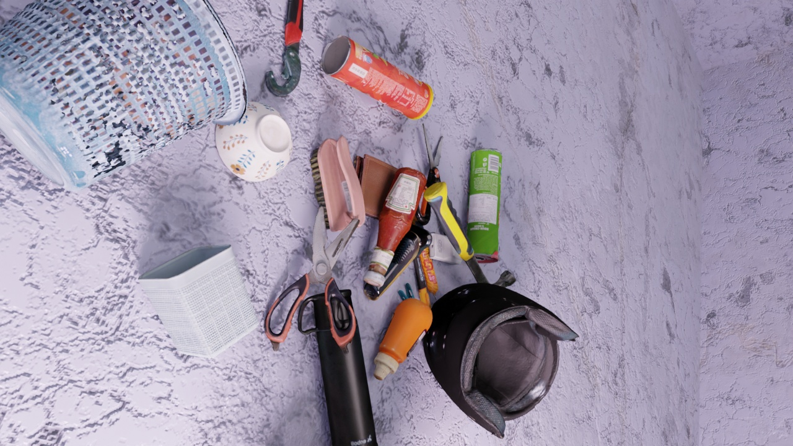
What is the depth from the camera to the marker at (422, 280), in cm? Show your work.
Edge pixels: (417, 257), (425, 304)
True span parallel to the image plane ≈ 8.8 cm
Span in pixels = sqrt((425 - 417)^2 + (304 - 257)^2) = 48 px
Focal length ≈ 570 px
Depth = focal length * true span / span in pixels = 570 * 8.8 / 48 = 104.5 cm
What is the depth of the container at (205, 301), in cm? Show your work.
Edge pixels: (179, 255), (227, 348)
True span parallel to the image plane ≈ 12.7 cm
Span in pixels = sqrt((227 - 179)^2 + (348 - 255)^2) = 105 px
Depth = focal length * true span / span in pixels = 570 * 12.7 / 105 = 68.9 cm
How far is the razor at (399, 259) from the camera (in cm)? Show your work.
Edge pixels: (425, 229), (369, 298)
True span parallel to the image plane ≈ 15.5 cm
Span in pixels = sqrt((425 - 369)^2 + (298 - 229)^2) = 89 px
Depth = focal length * true span / span in pixels = 570 * 15.5 / 89 = 99.3 cm
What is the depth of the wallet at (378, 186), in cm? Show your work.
Edge pixels: (374, 156), (374, 217)
True span parallel to the image plane ≈ 10.7 cm
Span in pixels = 217 - 156 = 61 px
Depth = focal length * true span / span in pixels = 570 * 10.7 / 61 = 100.0 cm
